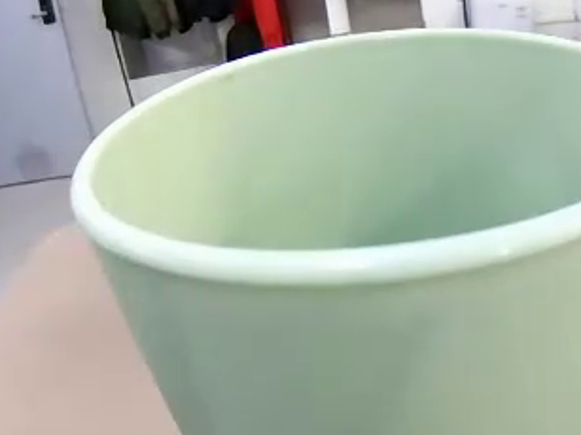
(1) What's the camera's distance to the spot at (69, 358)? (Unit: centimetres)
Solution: 53.5 centimetres
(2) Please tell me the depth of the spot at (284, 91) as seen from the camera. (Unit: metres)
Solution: 0.114 metres
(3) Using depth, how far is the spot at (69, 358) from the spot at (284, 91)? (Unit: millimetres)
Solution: 477 millimetres
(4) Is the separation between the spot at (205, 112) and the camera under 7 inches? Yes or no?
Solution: Yes
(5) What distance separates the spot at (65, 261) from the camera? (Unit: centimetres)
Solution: 70.9 centimetres
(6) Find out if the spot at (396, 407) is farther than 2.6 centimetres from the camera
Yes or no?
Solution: Yes
